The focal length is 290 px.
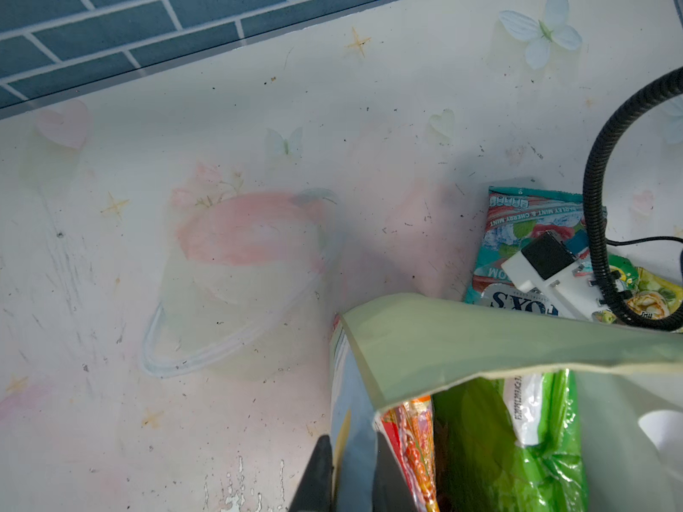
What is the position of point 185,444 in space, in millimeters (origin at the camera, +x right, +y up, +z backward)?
(-170, -192, -307)

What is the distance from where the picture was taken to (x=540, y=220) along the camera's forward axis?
316mm

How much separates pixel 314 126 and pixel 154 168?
0.182 m

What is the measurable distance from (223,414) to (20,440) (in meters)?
0.203

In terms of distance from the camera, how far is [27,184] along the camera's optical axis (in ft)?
1.041

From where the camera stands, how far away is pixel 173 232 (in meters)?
0.325

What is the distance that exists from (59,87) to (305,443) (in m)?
0.461

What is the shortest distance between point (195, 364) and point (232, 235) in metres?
0.138

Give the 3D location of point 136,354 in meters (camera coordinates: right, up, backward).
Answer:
(-0.220, -0.099, -0.311)

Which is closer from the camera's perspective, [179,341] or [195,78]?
[179,341]

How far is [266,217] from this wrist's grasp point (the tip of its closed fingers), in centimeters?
27.5

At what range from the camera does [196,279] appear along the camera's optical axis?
0.322 metres

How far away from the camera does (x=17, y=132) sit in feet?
1.055

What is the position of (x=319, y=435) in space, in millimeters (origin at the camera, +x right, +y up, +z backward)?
(-25, -192, -318)

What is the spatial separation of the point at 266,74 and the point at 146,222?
0.207 m

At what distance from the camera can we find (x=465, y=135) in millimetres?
363

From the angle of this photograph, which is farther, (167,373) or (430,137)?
(430,137)

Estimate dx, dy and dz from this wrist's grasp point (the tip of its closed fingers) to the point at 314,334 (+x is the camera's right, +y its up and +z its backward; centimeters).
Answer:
(-3.4, -2.9, -23.4)

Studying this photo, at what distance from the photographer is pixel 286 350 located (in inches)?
12.71

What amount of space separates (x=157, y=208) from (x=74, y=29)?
0.535ft

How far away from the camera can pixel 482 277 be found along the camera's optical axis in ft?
1.074

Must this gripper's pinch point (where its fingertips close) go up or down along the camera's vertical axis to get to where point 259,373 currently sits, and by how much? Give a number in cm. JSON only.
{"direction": "down", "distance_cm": 6.8}

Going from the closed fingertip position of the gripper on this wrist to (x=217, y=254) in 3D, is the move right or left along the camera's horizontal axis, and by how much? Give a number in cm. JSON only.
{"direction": "left", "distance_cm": 14.1}

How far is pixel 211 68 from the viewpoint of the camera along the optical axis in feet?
1.134
